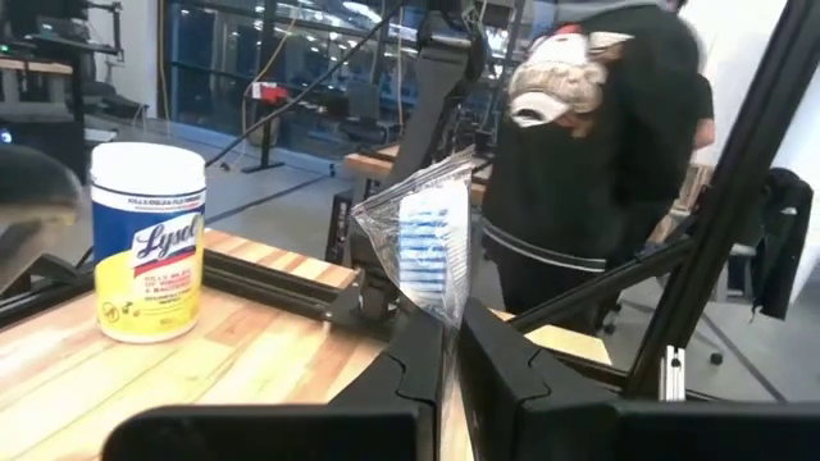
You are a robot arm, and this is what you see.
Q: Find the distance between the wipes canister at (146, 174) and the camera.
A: 417mm
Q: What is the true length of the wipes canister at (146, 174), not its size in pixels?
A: 225mm
